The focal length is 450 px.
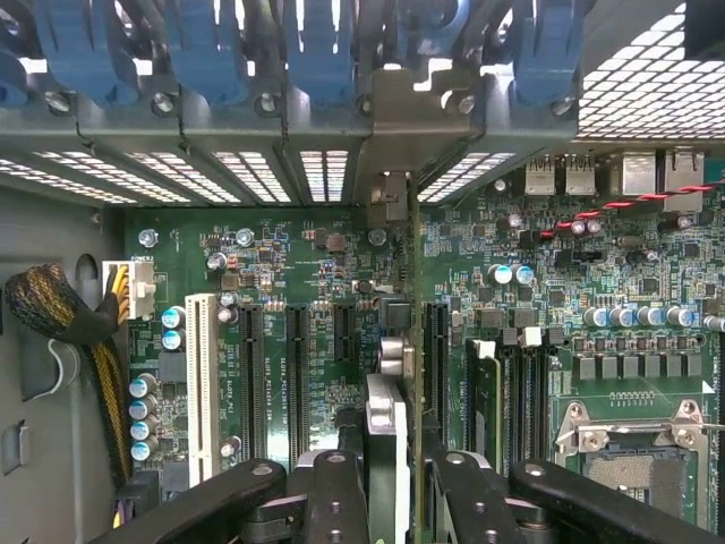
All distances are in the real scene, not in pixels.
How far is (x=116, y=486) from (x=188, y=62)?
0.629 feet

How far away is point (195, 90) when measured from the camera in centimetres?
8.2

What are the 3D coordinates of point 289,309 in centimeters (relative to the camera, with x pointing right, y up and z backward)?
(-3.1, -1.4, -19.3)

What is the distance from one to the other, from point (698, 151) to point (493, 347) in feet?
0.376

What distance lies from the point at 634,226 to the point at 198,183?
193 millimetres

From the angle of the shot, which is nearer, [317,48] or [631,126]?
[317,48]

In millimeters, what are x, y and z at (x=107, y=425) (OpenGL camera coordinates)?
(-107, -62, -186)

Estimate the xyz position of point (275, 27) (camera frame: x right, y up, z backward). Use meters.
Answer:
(-0.016, 0.046, -0.082)

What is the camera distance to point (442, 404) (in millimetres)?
199

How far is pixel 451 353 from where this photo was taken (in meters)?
0.203

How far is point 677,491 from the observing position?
0.691ft

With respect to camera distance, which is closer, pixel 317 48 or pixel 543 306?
pixel 317 48

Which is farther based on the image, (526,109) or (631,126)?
(631,126)

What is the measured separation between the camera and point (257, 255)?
19.8 centimetres

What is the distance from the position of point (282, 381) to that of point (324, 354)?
0.073 feet

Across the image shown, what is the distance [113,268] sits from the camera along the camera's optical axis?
172 mm

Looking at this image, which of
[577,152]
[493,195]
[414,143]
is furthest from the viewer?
[493,195]

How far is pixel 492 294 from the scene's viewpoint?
0.204m

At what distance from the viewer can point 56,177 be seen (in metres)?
0.125

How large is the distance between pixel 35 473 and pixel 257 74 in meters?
0.149

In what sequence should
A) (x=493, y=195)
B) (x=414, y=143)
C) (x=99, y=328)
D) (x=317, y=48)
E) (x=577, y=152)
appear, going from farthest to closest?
(x=493, y=195) > (x=577, y=152) > (x=99, y=328) > (x=414, y=143) > (x=317, y=48)

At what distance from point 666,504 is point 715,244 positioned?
0.127m

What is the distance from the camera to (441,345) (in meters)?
0.196
